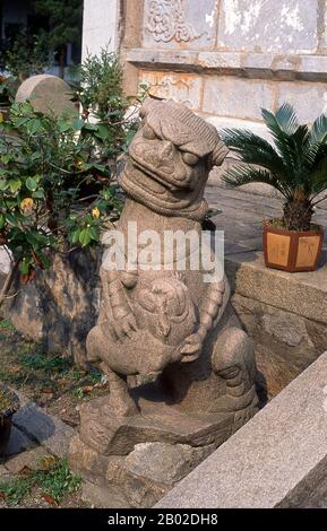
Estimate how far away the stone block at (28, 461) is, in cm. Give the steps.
Edges: (4, 470), (50, 453)
Physical span ≈ 28.6 cm
Span in pixels = sqrt((50 - 4)^2 + (470 - 453)^2) = 49 px
Focal length ≈ 730 px
Distance = focal length * physical span / span in pixels = 730 * 28.6 / 49 = 426.1 cm
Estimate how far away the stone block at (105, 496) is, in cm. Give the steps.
Edges: (81, 486), (130, 507)
Physical span ≈ 27.3 cm
Span in pixels = sqrt((130 - 81)^2 + (507 - 486)^2) = 53 px
Distance = focal length * physical span / span in pixels = 730 * 27.3 / 53 = 376.0 cm
